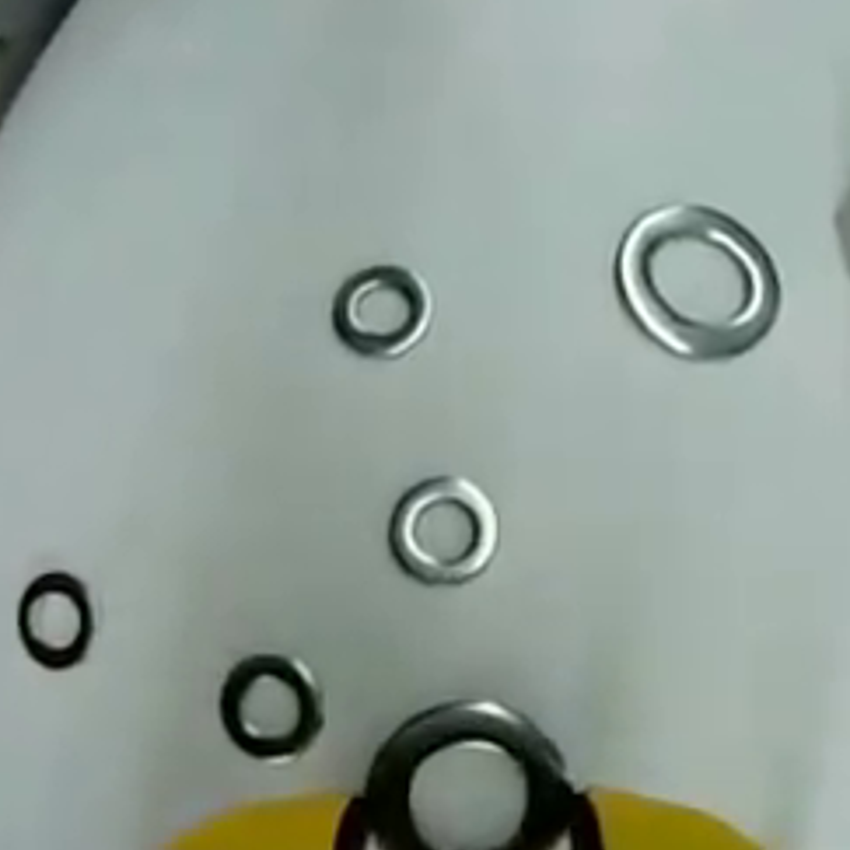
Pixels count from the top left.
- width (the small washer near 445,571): 1.9 cm
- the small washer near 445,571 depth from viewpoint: 13.3 cm
